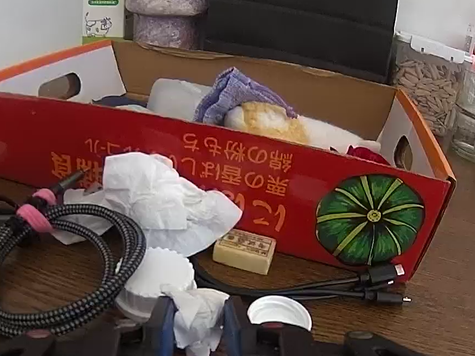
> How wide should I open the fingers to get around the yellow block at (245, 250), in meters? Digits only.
0.022
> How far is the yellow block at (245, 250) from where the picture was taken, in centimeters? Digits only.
21.7
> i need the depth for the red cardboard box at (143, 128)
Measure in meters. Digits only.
0.220
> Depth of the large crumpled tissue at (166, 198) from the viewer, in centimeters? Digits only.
20.9
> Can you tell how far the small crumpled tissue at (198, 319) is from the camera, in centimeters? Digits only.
13.3
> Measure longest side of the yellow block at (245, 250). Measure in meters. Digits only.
0.032
